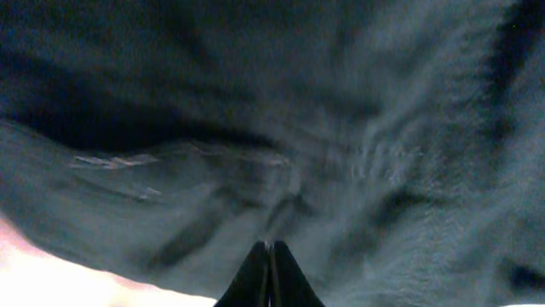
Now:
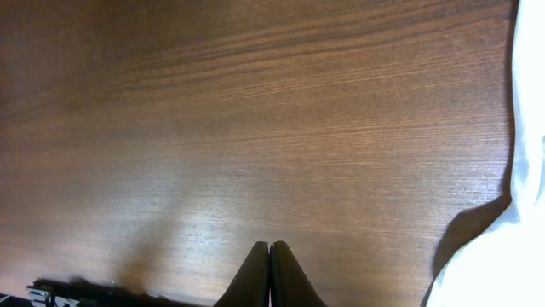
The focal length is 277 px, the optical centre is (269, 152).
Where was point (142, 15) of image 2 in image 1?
out of view
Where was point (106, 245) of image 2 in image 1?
out of view
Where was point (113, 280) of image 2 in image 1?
out of view
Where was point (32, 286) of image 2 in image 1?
out of view
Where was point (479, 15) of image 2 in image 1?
out of view
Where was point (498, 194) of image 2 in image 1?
out of view
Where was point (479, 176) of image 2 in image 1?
out of view
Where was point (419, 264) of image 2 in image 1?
out of view
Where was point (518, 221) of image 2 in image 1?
out of view
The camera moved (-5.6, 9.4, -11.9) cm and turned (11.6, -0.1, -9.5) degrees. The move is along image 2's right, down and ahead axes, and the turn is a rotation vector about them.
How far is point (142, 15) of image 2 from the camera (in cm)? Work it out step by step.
In image 1: out of view, so can't triangulate
Depth by eye ≈ 30.3 cm
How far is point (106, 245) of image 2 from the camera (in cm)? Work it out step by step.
In image 1: out of view, so can't triangulate
Depth by eye ≈ 44.5 cm
